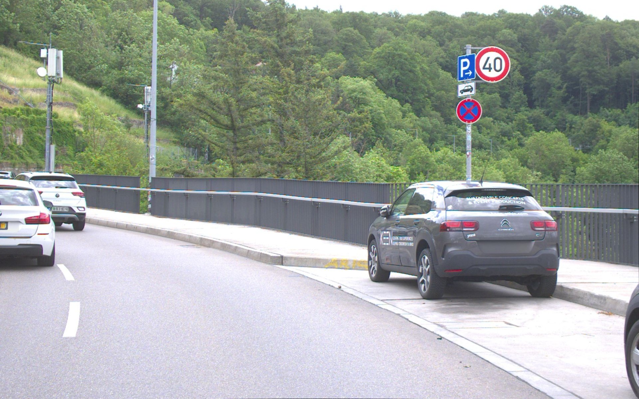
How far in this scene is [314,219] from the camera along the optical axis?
2710 cm

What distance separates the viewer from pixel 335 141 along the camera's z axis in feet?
132

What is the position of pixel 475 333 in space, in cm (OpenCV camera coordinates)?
(156, 135, 1123)

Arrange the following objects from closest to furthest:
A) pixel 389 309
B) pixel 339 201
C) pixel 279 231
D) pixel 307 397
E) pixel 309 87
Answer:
1. pixel 307 397
2. pixel 389 309
3. pixel 339 201
4. pixel 279 231
5. pixel 309 87

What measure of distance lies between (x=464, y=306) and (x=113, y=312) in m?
4.14

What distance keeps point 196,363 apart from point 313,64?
32.2 m

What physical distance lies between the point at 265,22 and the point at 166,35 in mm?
8050

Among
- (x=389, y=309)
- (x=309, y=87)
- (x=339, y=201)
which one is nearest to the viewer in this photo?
(x=389, y=309)

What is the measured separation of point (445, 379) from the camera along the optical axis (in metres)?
8.71

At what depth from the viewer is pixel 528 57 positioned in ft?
61.1

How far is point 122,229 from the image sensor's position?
31.0m

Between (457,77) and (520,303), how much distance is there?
5.68 m

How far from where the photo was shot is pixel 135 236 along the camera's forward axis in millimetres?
28121

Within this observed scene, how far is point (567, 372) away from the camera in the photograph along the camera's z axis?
898 cm

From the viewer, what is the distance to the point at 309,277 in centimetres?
1761

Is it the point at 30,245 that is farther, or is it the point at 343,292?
the point at 30,245

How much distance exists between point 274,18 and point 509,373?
39.4 meters

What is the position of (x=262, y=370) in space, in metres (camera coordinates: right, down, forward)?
(-0.44, 1.38, 9.06)

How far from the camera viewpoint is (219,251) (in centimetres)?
2352

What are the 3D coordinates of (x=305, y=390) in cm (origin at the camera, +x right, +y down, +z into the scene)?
(-9, 140, 827)

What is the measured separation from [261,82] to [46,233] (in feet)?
118

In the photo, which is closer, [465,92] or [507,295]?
[507,295]

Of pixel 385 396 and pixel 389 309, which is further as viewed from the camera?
pixel 389 309
